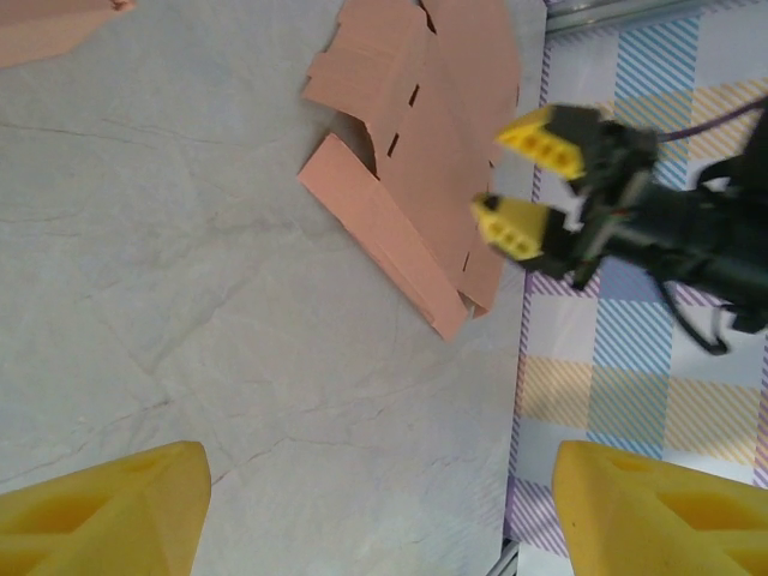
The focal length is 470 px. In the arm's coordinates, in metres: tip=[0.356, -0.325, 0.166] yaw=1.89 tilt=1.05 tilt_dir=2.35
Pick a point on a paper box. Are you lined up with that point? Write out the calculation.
Paper box: at (427, 75)
Where the gripper would land if lowered vertically: (50, 376)
Gap right in the picture ≈ 0.237 m
Gap up in the picture ≈ 0.175 m
Picture right, in the arm's axes = (cos(yaw), sin(yaw)) = (cos(1.89), sin(1.89)) = (-0.314, 0.949)
Picture up, in the arm's axes = (-sin(yaw), cos(yaw)) = (-0.949, -0.314)
Move = gap right × picture right + gap up × picture up = 0.237 × (-0.314, 0.949) + 0.175 × (-0.949, -0.314) = (-0.240, 0.170) m
New position = tip + move = (0.356, -0.325) + (-0.240, 0.170) = (0.116, -0.155) m
Distance to move = √((-0.240)² + 0.170²) = 0.294 m
Lined up (within 0.02 m)? 0.294 ≥ 0.02, so no
